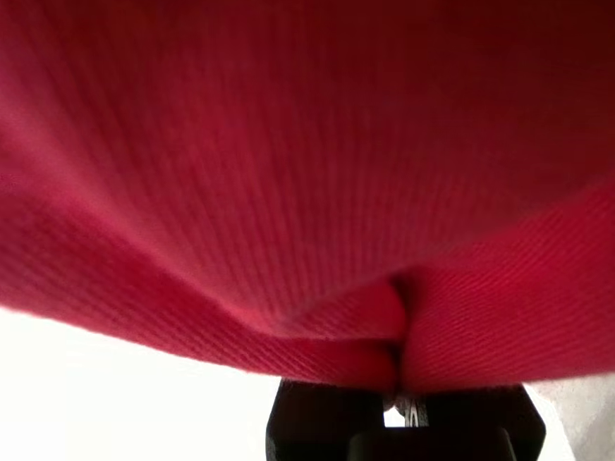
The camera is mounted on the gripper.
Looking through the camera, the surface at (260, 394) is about 0.417 metres away.
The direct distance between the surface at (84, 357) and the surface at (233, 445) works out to 0.163 metres.
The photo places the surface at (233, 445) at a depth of 0.420 metres.
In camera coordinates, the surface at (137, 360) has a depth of 0.433 metres.
